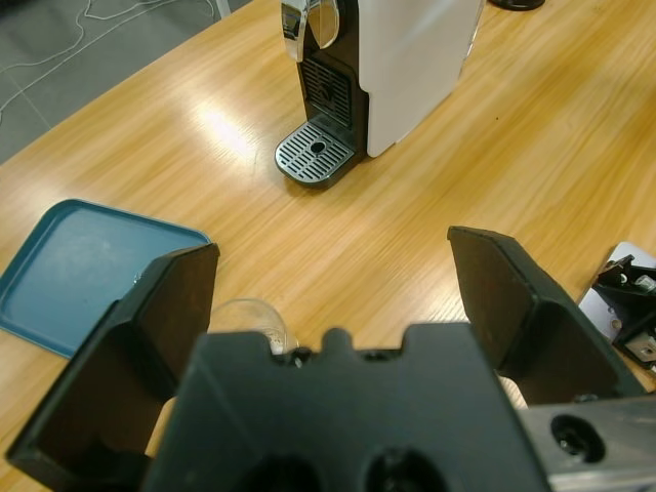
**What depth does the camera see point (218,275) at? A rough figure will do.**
344 mm.

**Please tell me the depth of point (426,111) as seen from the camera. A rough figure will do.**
407 mm.

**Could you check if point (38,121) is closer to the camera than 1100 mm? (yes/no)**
No.

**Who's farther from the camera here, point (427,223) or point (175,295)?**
Point (427,223).

